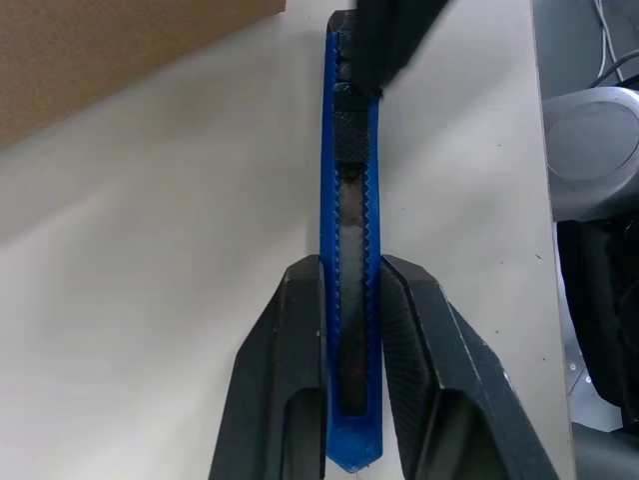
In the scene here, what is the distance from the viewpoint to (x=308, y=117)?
0.116m

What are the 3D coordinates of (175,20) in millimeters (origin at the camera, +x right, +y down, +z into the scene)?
(-38, -58, 102)

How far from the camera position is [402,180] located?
111mm

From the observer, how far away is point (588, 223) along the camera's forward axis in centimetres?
32.5

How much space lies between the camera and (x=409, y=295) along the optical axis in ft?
0.241

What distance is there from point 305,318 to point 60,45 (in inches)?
3.23

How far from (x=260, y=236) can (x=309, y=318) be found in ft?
0.147

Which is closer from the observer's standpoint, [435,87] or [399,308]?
[399,308]

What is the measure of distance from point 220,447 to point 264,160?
0.078 metres

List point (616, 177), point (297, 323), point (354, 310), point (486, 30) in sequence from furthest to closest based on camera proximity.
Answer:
point (616, 177)
point (486, 30)
point (354, 310)
point (297, 323)

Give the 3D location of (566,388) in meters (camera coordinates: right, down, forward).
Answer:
(0.064, 0.038, 0.101)

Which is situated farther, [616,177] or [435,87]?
[616,177]

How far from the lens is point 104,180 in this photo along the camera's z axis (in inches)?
4.45

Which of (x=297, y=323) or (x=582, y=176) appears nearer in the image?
(x=297, y=323)

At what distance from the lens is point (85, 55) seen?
0.310ft

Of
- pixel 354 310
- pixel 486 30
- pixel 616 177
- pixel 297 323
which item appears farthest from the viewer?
pixel 616 177

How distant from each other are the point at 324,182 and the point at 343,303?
0.032m

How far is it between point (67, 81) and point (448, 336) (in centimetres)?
10.9

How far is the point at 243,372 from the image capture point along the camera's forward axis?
2.47 inches

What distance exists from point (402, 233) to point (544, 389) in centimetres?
5.4

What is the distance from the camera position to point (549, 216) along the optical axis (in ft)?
0.369

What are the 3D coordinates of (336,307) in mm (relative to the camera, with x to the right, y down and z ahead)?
(4, 15, 93)

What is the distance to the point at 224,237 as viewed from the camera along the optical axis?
109 millimetres
